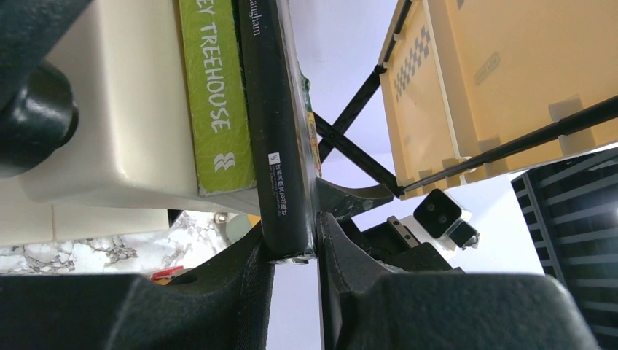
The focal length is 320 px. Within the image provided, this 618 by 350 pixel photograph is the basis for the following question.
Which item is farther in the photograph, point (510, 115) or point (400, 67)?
point (400, 67)

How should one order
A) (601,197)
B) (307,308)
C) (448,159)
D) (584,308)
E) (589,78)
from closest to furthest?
(589,78), (448,159), (307,308), (584,308), (601,197)

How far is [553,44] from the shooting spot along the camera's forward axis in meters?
0.181

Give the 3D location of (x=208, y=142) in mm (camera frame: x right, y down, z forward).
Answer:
(-37, -13, 113)

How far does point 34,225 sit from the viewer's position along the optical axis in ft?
0.912

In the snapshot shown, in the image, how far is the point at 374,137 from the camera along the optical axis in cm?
104.1

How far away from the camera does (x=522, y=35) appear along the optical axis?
20.5 centimetres

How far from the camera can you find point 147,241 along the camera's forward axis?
50.3cm

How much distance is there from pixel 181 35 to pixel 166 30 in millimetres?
16

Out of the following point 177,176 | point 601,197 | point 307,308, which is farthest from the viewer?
point 601,197

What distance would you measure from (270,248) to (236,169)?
30 millimetres

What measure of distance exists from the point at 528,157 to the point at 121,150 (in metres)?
0.229

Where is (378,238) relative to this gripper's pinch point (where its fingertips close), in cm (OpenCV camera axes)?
(7.5, 4.2, 17.2)

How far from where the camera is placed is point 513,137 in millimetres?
226

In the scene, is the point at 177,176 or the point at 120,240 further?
the point at 120,240

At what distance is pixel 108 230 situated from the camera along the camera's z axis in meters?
0.375

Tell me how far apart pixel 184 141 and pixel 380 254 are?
243 millimetres

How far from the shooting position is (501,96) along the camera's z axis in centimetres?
23.5

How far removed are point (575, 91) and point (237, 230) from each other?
791 millimetres

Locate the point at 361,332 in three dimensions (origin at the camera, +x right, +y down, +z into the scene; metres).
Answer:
(0.008, 0.026, 0.053)

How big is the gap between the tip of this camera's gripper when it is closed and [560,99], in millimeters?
164

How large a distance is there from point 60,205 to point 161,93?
0.300 metres

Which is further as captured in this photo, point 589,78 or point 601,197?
point 601,197

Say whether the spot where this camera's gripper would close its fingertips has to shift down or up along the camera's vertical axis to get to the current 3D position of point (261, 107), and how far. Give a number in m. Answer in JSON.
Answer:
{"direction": "up", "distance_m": 0.043}

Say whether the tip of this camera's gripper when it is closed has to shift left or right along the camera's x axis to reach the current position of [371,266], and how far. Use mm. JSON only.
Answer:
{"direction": "right", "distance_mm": 23}

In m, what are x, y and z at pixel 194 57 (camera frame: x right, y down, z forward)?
(-0.045, -0.046, 0.119)

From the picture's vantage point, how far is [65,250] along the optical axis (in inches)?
13.43
